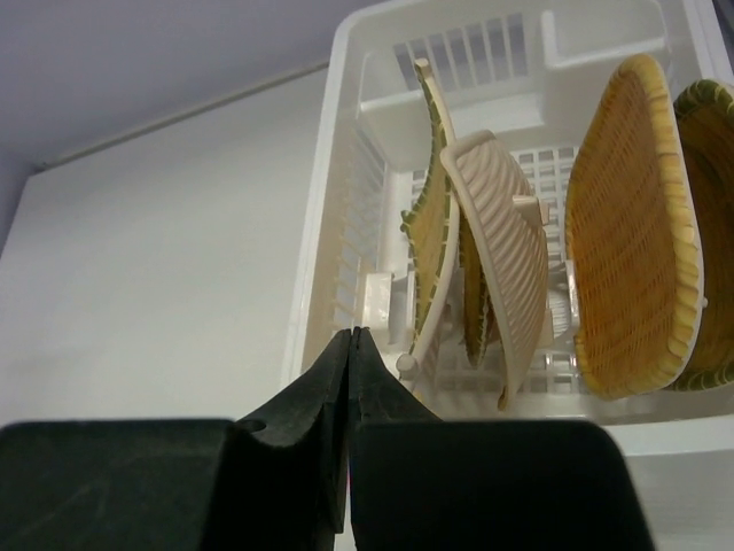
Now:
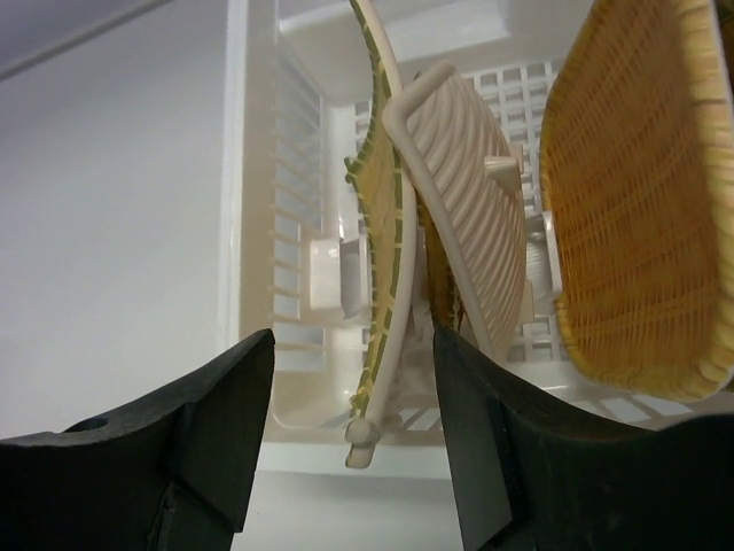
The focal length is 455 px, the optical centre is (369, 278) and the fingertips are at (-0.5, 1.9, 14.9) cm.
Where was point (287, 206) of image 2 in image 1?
[352, 240]
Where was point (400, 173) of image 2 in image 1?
[450, 195]
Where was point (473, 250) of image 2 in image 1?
[500, 258]
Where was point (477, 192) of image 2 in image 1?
[506, 217]
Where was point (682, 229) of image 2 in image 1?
[665, 255]
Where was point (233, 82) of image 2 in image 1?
[323, 141]
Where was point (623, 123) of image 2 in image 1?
[626, 184]
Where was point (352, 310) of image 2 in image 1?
[396, 338]
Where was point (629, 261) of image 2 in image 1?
[632, 292]
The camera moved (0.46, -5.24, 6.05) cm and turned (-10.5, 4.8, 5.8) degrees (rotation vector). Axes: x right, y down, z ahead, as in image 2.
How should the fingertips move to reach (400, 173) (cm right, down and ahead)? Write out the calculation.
In image 1: (450, 195)
Lens distortion: small
Without the rotation = (450, 195) rotated by (10.5, -4.8, -5.8) degrees = (401, 100)
Shift in y = 100 - 173 = -73 px
Pixels from centre = 100 - 278 = -178 px
Depth = (focal length × move down - pixels from centre × move ahead) / shift = (455 × (-5.24) - (-178) × 6.05) / (-73) = (-2384.2 - (-1076.9)) / (-73) = -1307.3 / (-73) = 17.9 cm
Right of the camera = (x - centre x) × depth / focal length = (400 - 369) × 17.9 / 455 = 1.2 cm
Down from the camera = (y - centre y) × depth / focal length = (173 - 278) × 17.9 / 455 = -4.1 cm
Offset = (right, down, depth) - fingertips = (1.2, -4.1, 17.9) - (-0.5, 1.9, 14.9) = (1.7, -6.0, 3.0) cm
If I closed now, would that point be between the fingertips? no
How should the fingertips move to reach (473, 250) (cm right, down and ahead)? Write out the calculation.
In image 1: (500, 258)
Lens distortion: small
Without the rotation = (500, 258) rotated by (10.5, -4.8, -5.8) degrees = (456, 163)
Shift in y = 163 - 250 = -87 px
Pixels from centre = 163 - 278 = -115 px
Depth = (focal length × move down - pixels from centre × move ahead) / shift = (455 × (-5.24) - (-115) × 6.05) / (-87) = (-2384.2 - (-695.75)) / (-87) = -1688.45 / (-87) = 19.4 cm
Right of the camera = (x - centre x) × depth / focal length = (473 - 369) × 19.4 / 455 = 4.4 cm
Down from the camera = (y - centre y) × depth / focal length = (250 - 278) × 19.4 / 455 = -1.2 cm
Offset = (right, down, depth) - fingertips = (4.4, -1.2, 19.4) - (-0.5, 1.9, 14.9) = (4.9, -3.1, 4.5) cm
If I closed now, would that point be between the fingertips? no
